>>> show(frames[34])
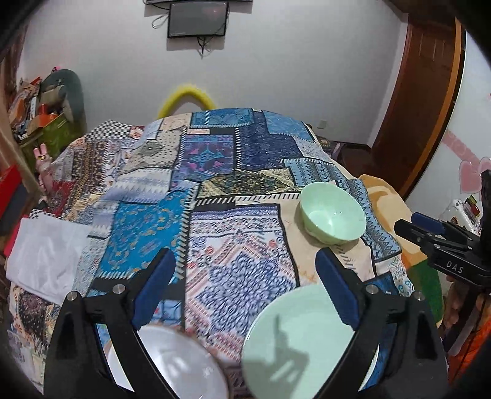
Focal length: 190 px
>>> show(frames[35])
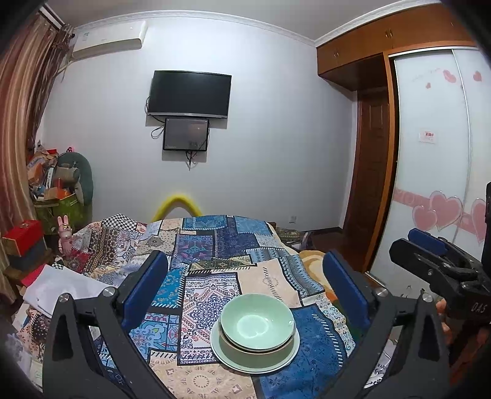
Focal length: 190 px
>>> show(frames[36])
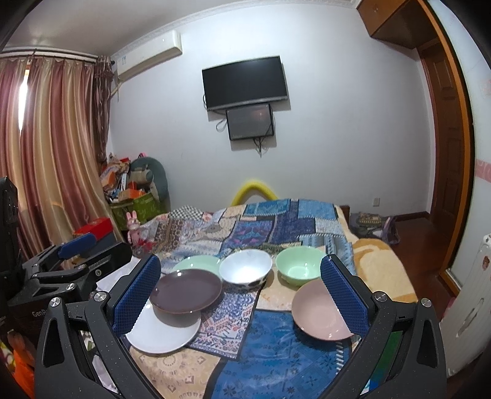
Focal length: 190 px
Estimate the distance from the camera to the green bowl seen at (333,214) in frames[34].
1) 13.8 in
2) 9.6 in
1
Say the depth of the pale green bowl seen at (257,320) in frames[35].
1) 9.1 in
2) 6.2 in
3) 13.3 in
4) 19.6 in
3
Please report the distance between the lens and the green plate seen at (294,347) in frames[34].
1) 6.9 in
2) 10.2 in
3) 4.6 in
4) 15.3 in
1
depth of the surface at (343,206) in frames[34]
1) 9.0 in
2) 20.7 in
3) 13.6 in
3
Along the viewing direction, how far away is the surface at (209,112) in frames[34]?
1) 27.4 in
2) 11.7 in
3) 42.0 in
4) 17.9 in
1
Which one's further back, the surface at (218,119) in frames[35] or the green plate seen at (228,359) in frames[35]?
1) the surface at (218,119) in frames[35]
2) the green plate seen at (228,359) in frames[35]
1
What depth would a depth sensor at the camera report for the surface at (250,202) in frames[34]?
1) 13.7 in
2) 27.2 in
1
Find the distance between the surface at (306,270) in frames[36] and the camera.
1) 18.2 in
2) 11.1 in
1
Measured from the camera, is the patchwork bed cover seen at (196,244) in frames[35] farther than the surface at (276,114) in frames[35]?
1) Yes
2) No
2
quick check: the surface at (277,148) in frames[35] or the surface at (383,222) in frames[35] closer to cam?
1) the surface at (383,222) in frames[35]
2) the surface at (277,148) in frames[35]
1
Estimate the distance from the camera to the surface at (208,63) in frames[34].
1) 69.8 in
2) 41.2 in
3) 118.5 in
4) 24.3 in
2
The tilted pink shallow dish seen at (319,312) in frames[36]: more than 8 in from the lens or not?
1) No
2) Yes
2
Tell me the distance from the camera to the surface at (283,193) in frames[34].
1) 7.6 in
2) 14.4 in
2
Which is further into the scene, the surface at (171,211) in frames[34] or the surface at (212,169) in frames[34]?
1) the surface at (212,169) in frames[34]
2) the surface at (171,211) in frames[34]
1
